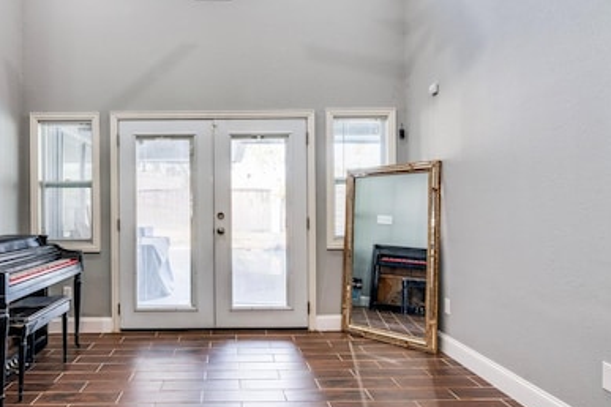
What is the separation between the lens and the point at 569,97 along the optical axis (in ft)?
8.52

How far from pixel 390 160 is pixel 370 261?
0.98 m

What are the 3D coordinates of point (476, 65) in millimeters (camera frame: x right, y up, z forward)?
(1143, 955, 3441)

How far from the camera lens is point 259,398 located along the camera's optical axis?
275 centimetres

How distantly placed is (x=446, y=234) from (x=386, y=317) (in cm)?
89

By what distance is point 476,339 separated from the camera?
136 inches

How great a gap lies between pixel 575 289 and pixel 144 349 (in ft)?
9.60

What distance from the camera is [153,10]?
4118 millimetres

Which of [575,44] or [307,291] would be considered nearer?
[575,44]

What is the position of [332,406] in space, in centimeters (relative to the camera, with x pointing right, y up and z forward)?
(14, -117, 270)

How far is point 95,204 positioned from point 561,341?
3.61m

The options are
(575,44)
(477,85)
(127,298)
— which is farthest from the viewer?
(127,298)

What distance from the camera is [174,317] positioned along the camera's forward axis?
13.5 ft

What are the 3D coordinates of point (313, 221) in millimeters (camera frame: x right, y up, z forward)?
(46, -173, 4369)

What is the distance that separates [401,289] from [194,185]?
2.04 m

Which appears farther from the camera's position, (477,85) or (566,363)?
(477,85)

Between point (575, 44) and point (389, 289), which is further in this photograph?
point (389, 289)

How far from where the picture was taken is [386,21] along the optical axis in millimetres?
4528

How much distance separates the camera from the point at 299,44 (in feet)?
14.3

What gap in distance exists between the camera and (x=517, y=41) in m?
3.01

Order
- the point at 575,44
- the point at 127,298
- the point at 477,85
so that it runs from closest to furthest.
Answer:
the point at 575,44 → the point at 477,85 → the point at 127,298

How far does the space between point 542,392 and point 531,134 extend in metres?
1.44

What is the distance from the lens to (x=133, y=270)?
405cm
